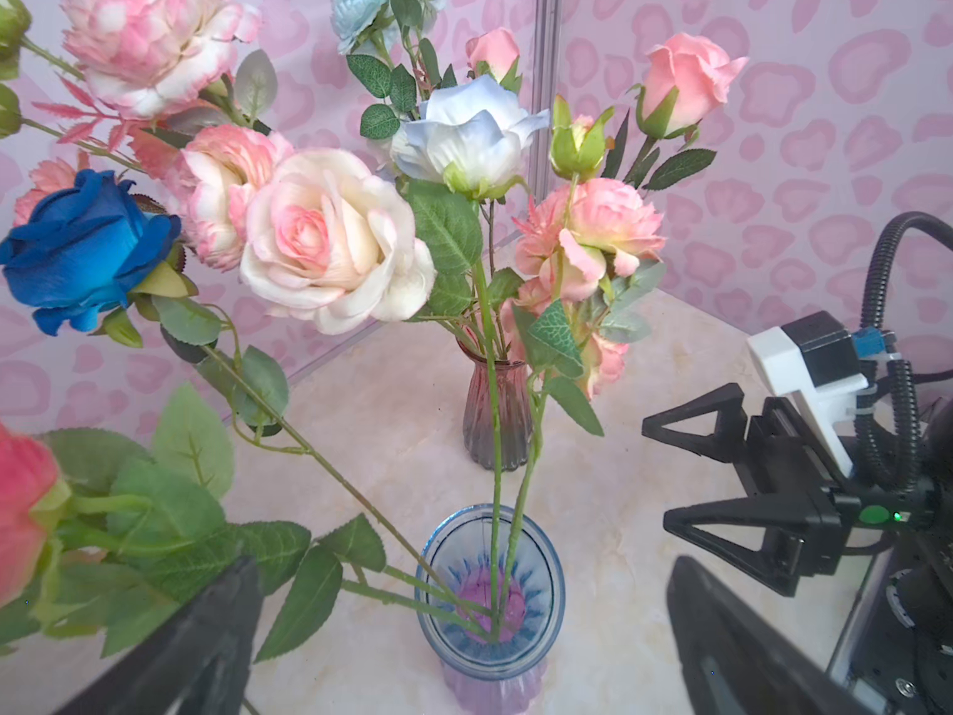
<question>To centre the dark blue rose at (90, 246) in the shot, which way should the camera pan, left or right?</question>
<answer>left</answer>
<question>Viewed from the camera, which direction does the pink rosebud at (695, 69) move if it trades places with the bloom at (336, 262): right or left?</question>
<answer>left</answer>
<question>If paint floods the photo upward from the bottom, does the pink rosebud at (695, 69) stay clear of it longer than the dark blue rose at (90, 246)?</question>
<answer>yes</answer>
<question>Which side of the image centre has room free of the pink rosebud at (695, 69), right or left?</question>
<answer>left</answer>
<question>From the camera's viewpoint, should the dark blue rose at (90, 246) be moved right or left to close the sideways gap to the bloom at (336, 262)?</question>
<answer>right</answer>
